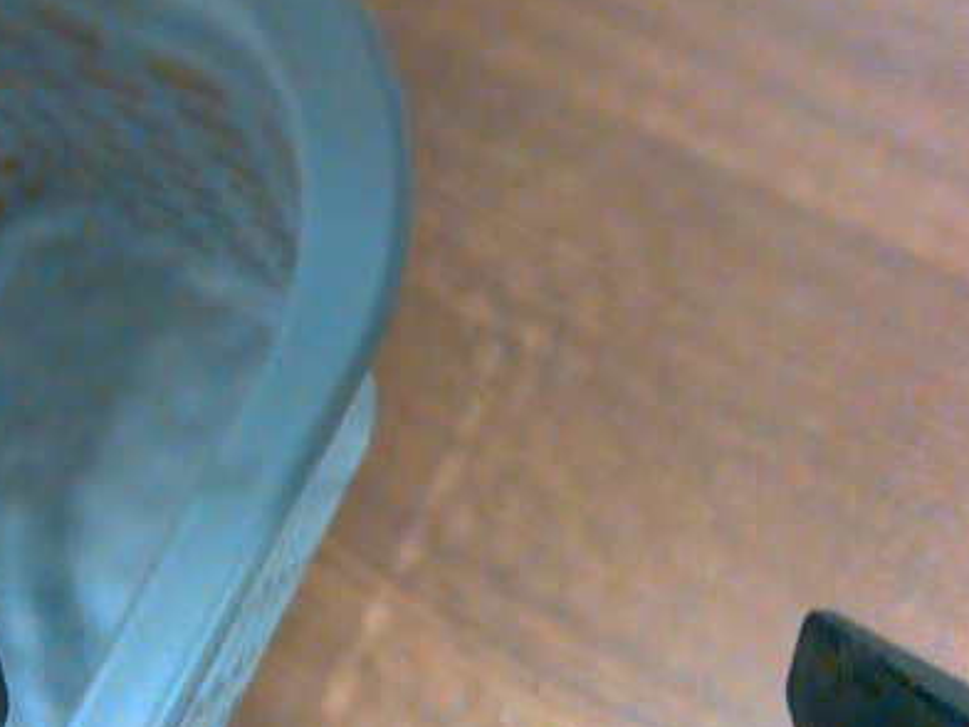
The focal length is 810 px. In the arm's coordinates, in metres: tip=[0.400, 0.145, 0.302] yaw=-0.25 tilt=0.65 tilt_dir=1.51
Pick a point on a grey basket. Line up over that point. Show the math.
Grey basket: pixel (13, 191)
Spot straight below the gripper: (490, 557)
Gap right in the image ≈ -0.252 m
Gap up in the image ≈ 0.188 m
Image right, in the arm's axes = (cos(yaw), sin(yaw)) = (cos(-0.25), sin(-0.25)) = (0.969, -0.247)
Image up, in the arm's axes = (-sin(yaw), cos(yaw)) = (0.247, 0.969)
Move = gap right × image right + gap up × image up = -0.252 × (0.969, -0.247) + 0.188 × (0.247, 0.969) = (-0.198, 0.244) m
New position = tip + move = (0.400, 0.145) + (-0.198, 0.244) = (0.202, 0.389) m
Length of the move = √((-0.198)² + 0.244²) = 0.314 m
Lined up before the move (within 0.02 m)? 0.314 ≥ 0.02, so no
